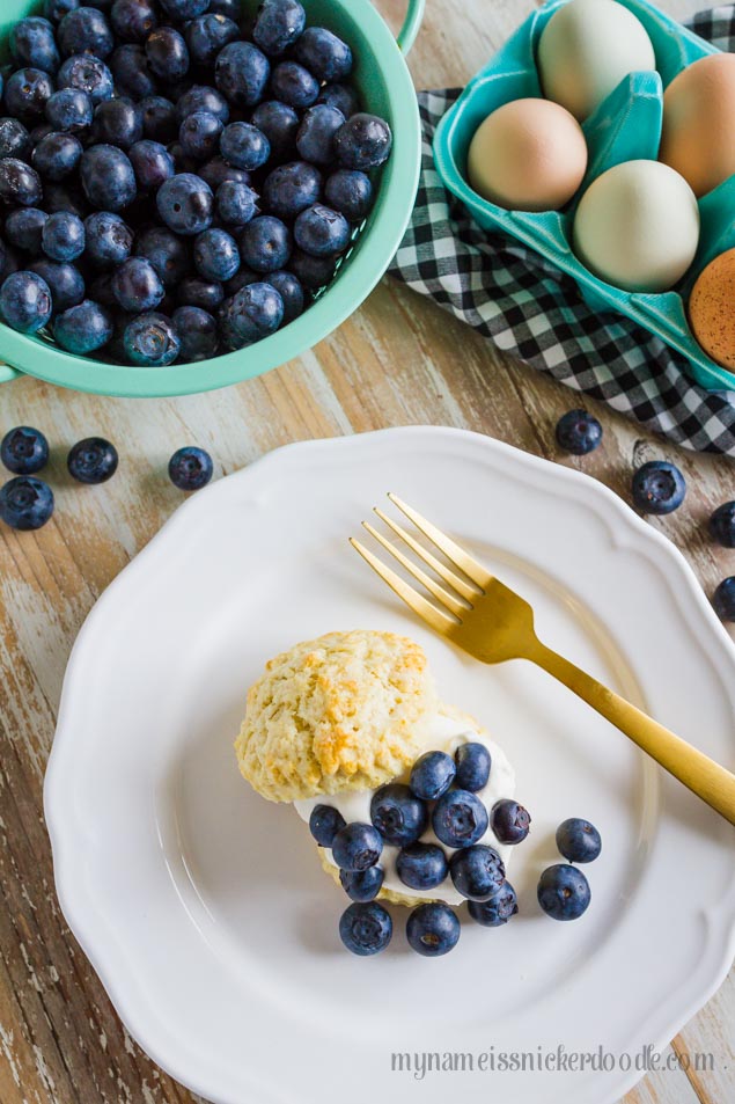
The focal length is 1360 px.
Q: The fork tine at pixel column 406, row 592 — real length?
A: 1.8 inches
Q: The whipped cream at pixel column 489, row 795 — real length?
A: 2.5 inches
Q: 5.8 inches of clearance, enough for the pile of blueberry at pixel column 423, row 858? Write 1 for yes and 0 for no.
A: 1
